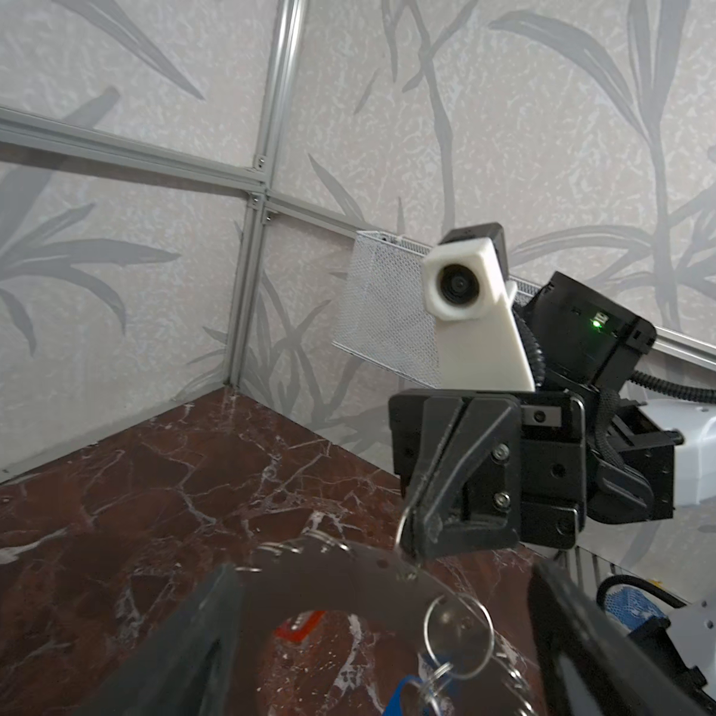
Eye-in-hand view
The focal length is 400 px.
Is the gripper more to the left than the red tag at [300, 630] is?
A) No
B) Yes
A) No
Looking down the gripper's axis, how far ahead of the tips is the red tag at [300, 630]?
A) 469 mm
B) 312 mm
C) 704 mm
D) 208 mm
D) 208 mm
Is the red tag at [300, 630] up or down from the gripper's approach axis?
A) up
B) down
B) down
